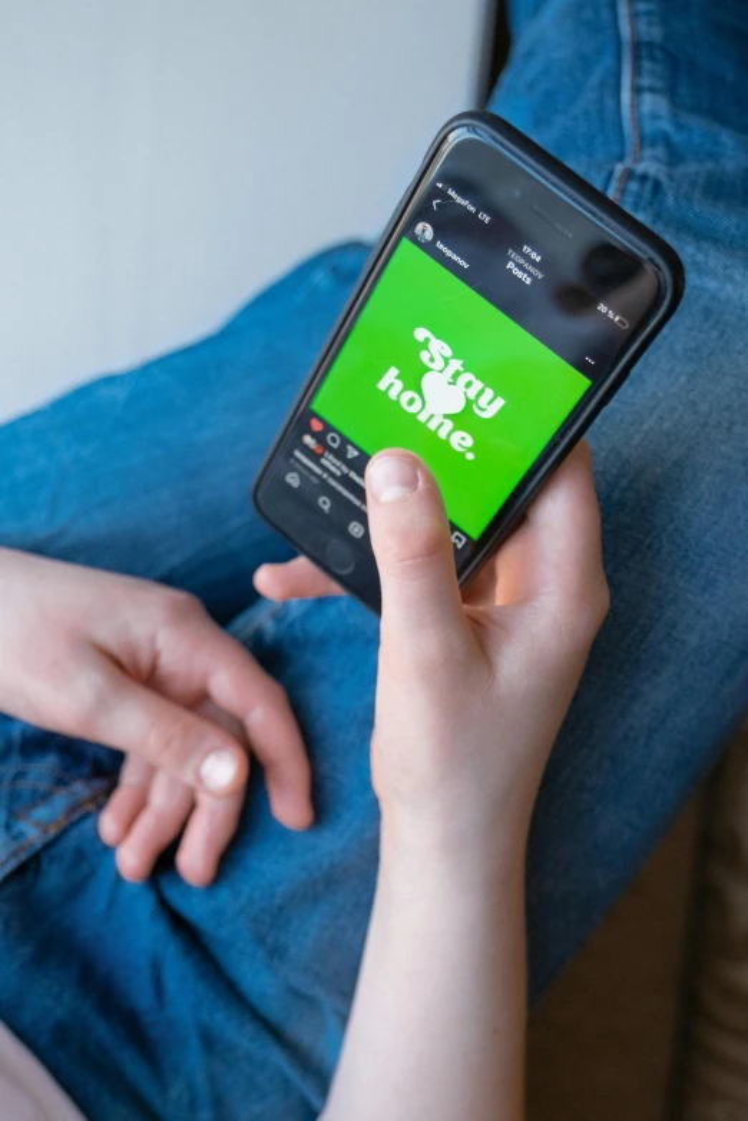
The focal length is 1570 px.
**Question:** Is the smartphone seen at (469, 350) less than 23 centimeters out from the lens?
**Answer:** no

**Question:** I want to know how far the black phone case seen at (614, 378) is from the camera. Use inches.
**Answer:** That's 16.8 inches.

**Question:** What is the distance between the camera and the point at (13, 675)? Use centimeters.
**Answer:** Roughly 47.0 centimeters from the viewpoint.

